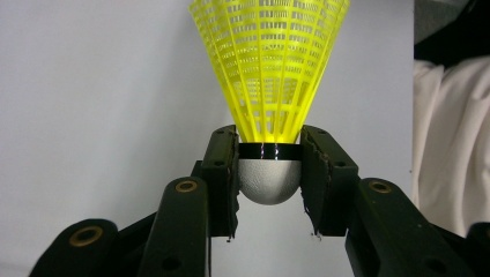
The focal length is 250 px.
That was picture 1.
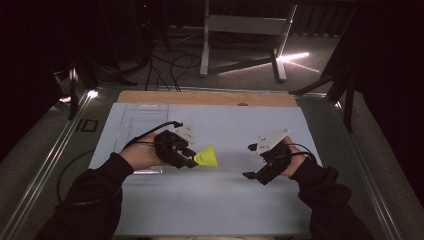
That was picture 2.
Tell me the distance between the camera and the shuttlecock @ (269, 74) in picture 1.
approximately 85 mm
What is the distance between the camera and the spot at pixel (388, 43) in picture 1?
approximately 292 mm
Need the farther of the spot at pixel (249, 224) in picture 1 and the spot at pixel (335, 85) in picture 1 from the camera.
the spot at pixel (335, 85) in picture 1
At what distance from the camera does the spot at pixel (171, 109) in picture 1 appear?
approximately 258 mm
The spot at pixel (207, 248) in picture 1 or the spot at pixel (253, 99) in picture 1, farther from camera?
the spot at pixel (253, 99) in picture 1
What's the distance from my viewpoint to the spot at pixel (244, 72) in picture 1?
approximately 87 mm
